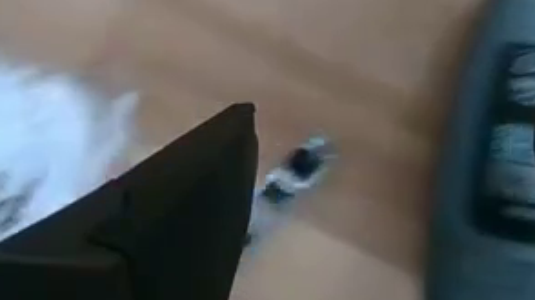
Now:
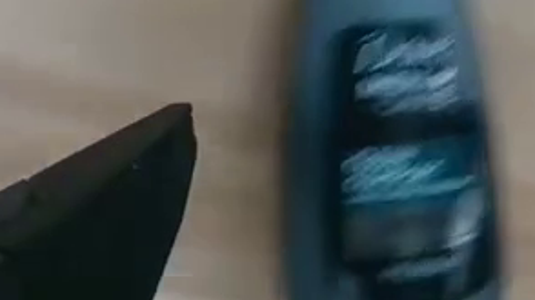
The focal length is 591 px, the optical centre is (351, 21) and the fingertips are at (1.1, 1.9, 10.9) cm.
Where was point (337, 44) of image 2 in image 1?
[502, 52]
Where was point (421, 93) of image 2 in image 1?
out of view
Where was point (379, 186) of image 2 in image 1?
[515, 150]
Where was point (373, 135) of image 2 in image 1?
[519, 115]
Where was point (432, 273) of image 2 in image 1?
out of view
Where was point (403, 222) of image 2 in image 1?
[524, 178]
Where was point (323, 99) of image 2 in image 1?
[487, 85]
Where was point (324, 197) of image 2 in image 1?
[478, 149]
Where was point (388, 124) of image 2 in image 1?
[529, 110]
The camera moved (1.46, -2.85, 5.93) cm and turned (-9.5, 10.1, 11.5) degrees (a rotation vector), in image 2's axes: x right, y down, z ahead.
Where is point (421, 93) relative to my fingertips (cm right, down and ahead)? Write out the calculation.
Same point in image 1: out of view, so can't triangulate
Depth ≈ 12.5 cm
Right of the camera = (x - centre x) · depth / focal length = (421 - 351) · 12.5 / 591 = 1.5 cm
Down from the camera = (y - centre y) · depth / focal length = (93 - 21) · 12.5 / 591 = 1.5 cm
From the fingertips = (right, down, depth) - fingertips = (1.5, 1.5, 12.5) - (1.1, 1.9, 10.9) = (0.4, -0.4, 1.6) cm
Between the fingers? no
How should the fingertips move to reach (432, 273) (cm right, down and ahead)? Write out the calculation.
Same point in image 1: out of view, so can't triangulate
Depth ≈ 12.8 cm
Right of the camera = (x - centre x) · depth / focal length = (432 - 351) · 12.8 / 591 = 1.8 cm
Down from the camera = (y - centre y) · depth / focal length = (273 - 21) · 12.8 / 591 = 5.5 cm
From the fingertips = (right, down, depth) - fingertips = (1.8, 5.5, 12.8) - (1.1, 1.9, 10.9) = (0.7, 3.6, 1.9) cm
Between the fingers? no
